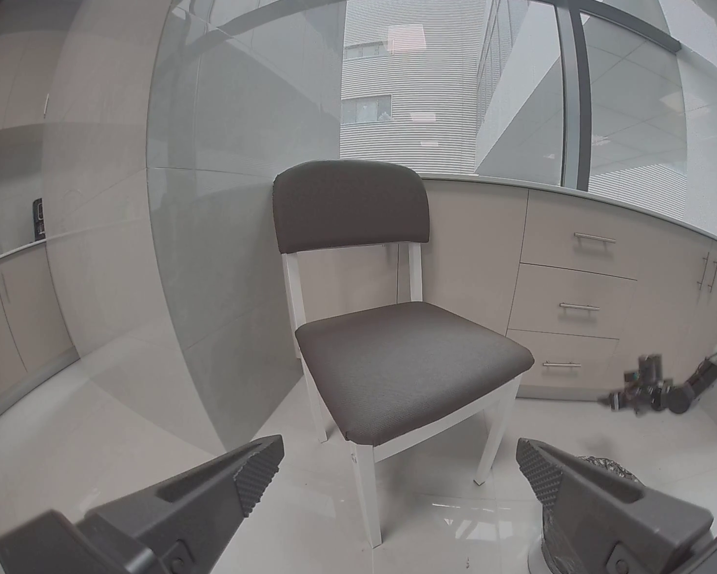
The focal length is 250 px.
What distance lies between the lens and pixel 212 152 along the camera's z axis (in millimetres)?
554

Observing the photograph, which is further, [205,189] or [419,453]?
[419,453]

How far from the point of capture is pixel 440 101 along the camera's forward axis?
1135 mm

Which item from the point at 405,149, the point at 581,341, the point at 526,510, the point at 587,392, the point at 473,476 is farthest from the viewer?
the point at 405,149

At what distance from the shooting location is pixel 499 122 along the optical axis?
3.382 ft

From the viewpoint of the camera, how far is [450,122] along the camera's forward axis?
115.2 centimetres

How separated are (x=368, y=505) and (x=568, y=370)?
0.833 m

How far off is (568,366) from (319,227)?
36.31 inches

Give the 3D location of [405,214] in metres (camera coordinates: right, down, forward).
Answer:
(0.114, -0.183, 0.617)

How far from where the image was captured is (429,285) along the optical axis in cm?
77.5

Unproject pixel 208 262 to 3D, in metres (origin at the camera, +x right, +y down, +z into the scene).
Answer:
(-0.374, -0.067, 0.594)

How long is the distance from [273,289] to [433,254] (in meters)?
0.546

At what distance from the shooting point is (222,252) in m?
0.633

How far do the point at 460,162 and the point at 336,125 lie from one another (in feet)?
2.192

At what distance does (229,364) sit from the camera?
0.664 meters

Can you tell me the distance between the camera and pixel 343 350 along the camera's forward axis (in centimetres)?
43.1

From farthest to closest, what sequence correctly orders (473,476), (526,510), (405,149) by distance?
1. (405,149)
2. (473,476)
3. (526,510)

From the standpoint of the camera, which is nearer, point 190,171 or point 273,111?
point 190,171

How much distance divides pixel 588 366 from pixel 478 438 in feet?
1.633

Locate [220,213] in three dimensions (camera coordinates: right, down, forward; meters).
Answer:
(-0.358, -0.194, 0.613)

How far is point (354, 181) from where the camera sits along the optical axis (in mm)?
555

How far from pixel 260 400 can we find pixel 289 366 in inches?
8.25

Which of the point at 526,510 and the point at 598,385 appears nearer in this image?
the point at 526,510
